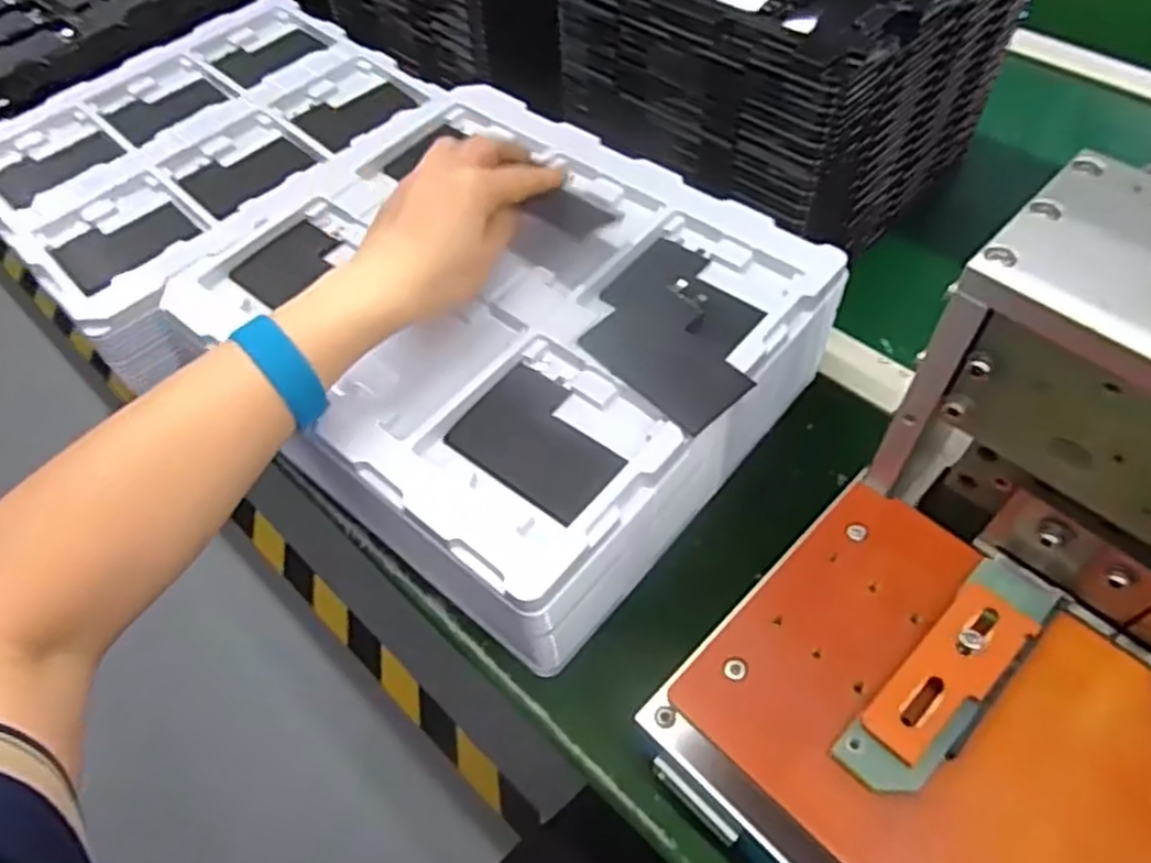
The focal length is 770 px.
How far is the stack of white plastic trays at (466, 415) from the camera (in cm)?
49.3
